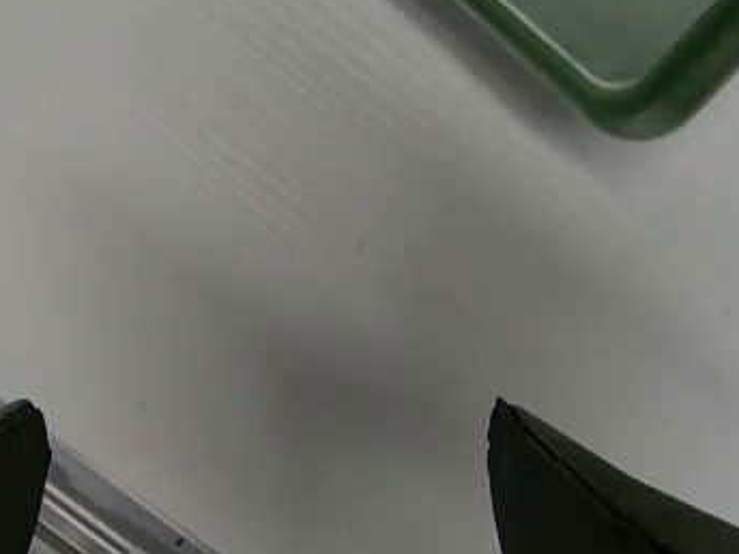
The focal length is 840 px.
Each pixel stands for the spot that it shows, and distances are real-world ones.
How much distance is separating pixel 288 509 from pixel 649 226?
0.157m

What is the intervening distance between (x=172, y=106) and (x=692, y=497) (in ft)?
0.685

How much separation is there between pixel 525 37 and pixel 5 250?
0.621 feet

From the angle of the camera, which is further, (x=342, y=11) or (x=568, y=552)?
(x=342, y=11)

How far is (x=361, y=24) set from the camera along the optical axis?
25.2 centimetres

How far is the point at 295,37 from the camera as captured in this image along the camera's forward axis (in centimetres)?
25.6

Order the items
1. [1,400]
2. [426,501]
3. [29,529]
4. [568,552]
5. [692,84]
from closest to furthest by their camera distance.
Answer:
[568,552] < [29,529] < [692,84] < [426,501] < [1,400]

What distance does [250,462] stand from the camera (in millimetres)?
300

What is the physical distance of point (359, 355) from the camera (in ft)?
0.921

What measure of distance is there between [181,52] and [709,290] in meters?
0.175

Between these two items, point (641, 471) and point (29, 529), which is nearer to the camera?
point (29, 529)

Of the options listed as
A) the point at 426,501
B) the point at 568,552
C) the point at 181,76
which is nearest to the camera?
the point at 568,552

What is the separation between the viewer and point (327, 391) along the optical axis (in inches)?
11.29

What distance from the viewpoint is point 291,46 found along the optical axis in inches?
10.10

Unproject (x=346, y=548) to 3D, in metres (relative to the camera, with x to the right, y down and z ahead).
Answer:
(-0.008, 0.100, 0.303)

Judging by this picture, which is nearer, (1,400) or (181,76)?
(181,76)

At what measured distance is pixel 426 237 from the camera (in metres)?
0.266

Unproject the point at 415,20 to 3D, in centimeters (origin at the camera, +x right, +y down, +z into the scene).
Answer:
(1.3, -7.4, 24.9)

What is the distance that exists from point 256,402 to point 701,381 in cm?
14.4

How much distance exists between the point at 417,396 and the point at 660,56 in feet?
0.411

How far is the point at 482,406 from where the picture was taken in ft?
0.914

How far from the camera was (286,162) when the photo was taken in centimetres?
26.7

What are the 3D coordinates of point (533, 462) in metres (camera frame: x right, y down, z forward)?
(0.023, 0.027, 0.121)
